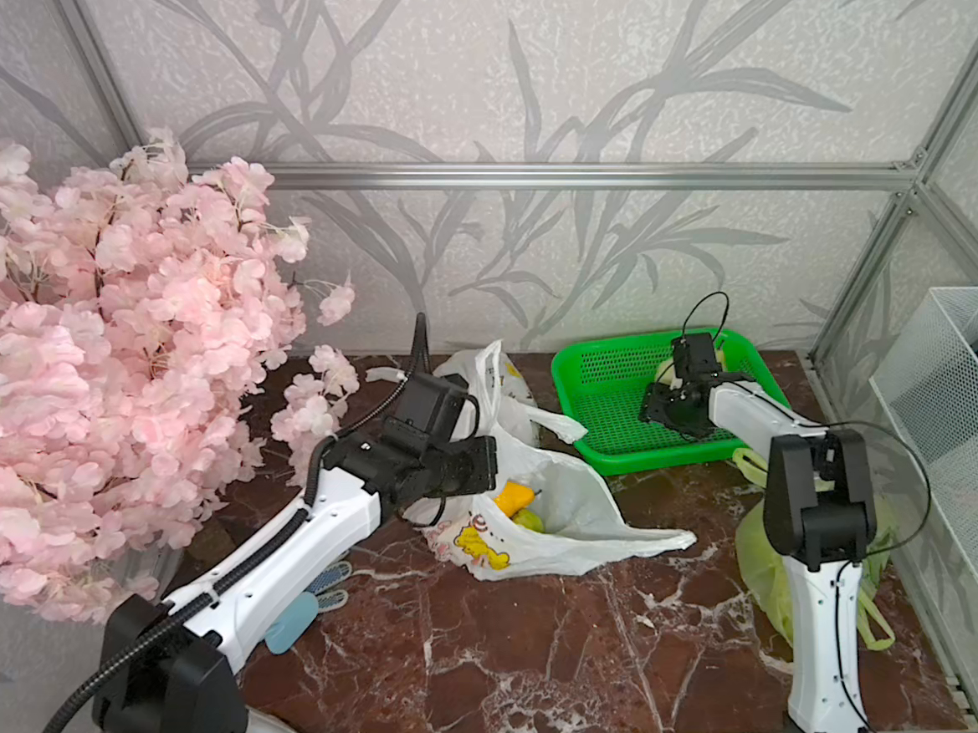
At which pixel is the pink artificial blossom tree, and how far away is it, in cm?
(39, 382), 42.7 cm
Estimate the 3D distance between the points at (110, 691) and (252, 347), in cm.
30.1
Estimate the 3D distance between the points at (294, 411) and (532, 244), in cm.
59.3
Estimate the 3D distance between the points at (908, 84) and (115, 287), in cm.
104.8
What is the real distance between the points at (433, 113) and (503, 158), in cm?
12.5
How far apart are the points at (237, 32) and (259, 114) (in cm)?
11.0
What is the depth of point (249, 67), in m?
0.856
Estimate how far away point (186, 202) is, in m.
0.581
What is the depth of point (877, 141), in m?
0.942
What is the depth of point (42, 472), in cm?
51.5
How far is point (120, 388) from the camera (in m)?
0.557
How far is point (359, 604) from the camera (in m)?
0.910
